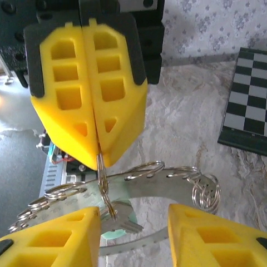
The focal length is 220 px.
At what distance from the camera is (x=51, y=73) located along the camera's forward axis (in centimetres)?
9.3

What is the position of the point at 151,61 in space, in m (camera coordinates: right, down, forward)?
(0.013, -0.050, 0.151)

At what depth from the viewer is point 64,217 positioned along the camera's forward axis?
0.260ft

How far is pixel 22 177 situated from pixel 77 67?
428mm

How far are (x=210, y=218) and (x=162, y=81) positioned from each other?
590 millimetres

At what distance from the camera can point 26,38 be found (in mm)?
97

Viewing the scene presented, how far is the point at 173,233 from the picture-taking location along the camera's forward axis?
84 millimetres

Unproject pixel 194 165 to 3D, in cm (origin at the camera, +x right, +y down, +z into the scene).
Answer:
(12.4, 6.6, 44.7)

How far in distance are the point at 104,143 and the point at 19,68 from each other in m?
0.090

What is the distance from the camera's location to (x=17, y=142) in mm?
510

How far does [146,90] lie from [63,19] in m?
0.055

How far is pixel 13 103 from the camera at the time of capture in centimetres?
60.2

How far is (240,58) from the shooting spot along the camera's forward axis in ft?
2.026

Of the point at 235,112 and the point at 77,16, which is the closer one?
the point at 77,16

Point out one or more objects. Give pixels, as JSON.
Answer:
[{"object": "pale key", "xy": [115, 232]}, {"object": "keyring", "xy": [173, 174]}]

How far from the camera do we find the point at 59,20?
0.340ft

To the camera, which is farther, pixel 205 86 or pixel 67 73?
pixel 205 86

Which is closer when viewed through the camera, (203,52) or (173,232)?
(173,232)
